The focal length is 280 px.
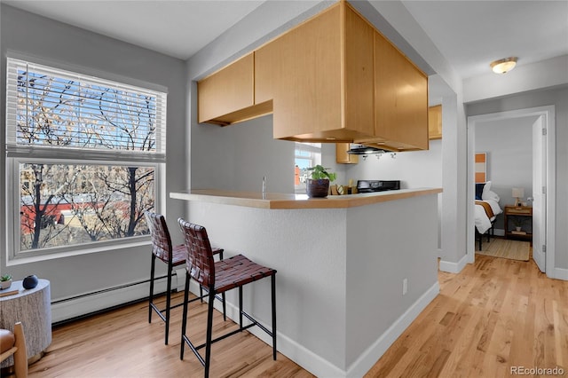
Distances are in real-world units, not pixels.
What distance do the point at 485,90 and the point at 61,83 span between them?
477cm

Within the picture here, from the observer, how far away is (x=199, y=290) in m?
2.95

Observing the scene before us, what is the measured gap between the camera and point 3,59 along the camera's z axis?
2119 millimetres

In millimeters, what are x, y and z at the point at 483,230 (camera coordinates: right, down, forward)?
(3325, 689, 4605)

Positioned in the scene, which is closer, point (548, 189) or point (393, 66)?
point (393, 66)

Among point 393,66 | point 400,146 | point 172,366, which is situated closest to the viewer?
point 172,366

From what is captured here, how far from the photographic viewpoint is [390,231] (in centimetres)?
207

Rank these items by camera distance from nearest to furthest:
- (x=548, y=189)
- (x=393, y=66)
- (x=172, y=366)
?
1. (x=172, y=366)
2. (x=393, y=66)
3. (x=548, y=189)

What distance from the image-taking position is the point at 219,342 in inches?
82.8

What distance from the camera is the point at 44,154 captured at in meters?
2.29

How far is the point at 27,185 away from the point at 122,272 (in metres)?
1.09

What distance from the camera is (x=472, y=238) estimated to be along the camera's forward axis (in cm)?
407

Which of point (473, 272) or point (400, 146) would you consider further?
point (473, 272)

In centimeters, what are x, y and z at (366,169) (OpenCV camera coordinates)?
(161, -39, 537)

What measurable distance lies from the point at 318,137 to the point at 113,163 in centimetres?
201

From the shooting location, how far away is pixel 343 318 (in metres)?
1.60

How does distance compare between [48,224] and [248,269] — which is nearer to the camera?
[248,269]

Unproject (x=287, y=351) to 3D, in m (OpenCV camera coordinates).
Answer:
(0.03, 1.13, 1.91)

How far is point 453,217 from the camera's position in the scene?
3.60 metres

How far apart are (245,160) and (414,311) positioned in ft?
7.81

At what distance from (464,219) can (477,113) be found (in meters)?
1.53

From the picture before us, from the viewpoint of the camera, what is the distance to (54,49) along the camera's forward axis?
2.32 meters

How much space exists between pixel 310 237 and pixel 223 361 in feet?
3.44
